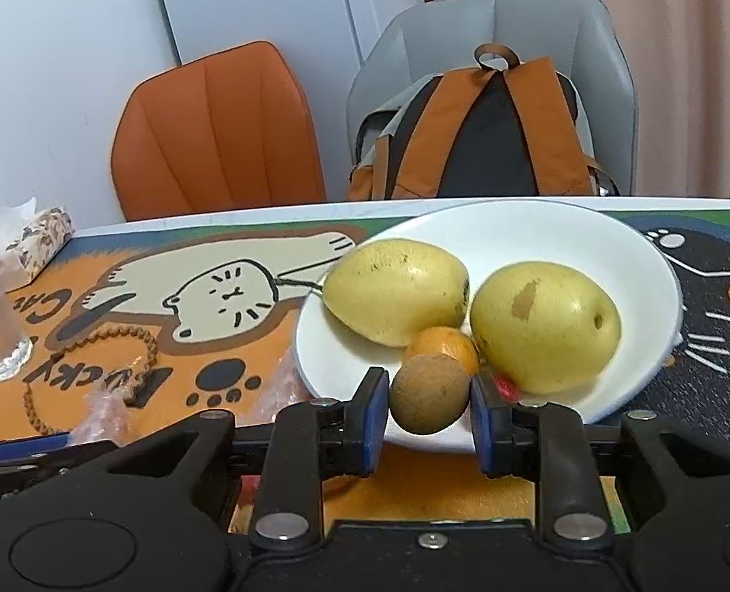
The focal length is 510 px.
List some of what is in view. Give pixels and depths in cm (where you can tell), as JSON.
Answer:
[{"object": "white plate", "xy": [635, 251], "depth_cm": 25.7}, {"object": "brown kiwi", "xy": [426, 395], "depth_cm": 13.2}, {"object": "small red fruit", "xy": [507, 388]}]

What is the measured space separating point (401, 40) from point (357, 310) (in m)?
0.665

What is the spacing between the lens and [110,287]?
0.488m

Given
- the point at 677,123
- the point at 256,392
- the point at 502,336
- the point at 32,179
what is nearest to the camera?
the point at 502,336

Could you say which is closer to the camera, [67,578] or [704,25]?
[67,578]

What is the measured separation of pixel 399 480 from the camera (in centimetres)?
22.6

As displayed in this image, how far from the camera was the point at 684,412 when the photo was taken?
0.671 feet

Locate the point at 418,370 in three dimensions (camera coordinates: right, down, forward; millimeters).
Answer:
(14, 20, 136)

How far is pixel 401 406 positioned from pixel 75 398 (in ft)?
1.051

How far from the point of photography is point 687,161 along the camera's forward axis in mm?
1242

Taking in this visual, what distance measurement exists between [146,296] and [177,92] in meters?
0.772

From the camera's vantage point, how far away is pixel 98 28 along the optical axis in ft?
2.999

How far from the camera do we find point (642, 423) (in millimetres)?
84

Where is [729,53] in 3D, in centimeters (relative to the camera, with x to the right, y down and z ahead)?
(96.4, -64.7, 98.4)

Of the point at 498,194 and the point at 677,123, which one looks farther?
the point at 677,123

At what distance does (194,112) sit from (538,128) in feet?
2.547

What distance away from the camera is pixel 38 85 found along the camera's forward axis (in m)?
0.806

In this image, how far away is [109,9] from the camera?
3.046 feet
